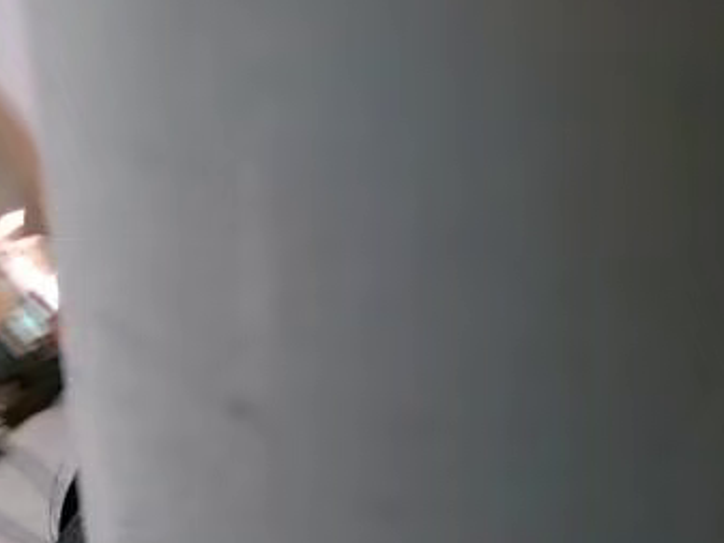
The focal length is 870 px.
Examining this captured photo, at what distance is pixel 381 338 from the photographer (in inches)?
1.87

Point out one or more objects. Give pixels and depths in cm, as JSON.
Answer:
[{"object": "leg", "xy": [437, 385], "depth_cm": 4.8}]

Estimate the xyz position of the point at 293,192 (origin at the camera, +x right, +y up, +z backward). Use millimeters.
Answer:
(-4, 4, -46)

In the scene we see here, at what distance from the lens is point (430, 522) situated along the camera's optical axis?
0.050m

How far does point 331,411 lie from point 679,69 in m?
0.025

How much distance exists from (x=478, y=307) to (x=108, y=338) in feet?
0.080

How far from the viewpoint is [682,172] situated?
0.046 meters

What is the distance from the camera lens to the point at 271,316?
48mm

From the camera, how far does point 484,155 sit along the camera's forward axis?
0.045 m

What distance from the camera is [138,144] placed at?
0.163 feet

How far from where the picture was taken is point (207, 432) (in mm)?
52

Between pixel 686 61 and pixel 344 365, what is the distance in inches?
0.90

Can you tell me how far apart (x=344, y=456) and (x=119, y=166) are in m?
0.022

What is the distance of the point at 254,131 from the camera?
1.81 inches

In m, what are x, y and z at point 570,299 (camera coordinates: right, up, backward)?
(0.011, -0.002, -0.047)
